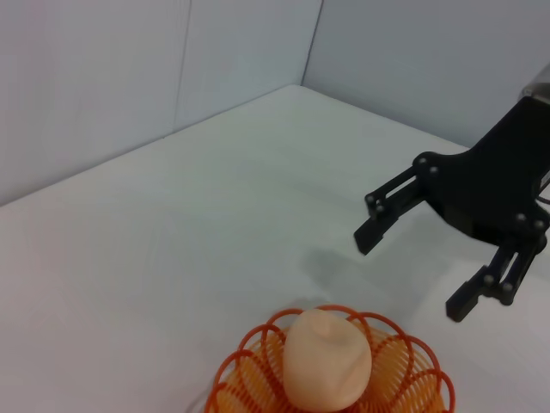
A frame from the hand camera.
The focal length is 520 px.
pastry in frame: 1.
